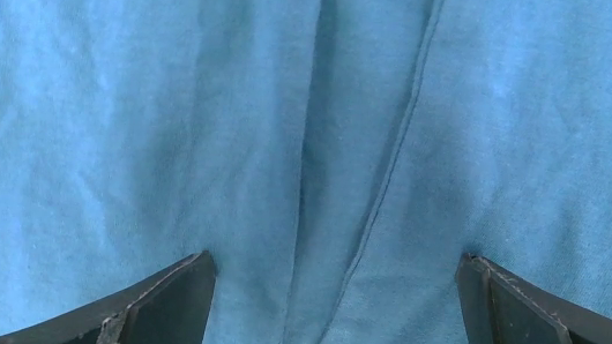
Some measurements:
the cloth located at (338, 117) ahead of fingertips along the gripper's axis: 1 in
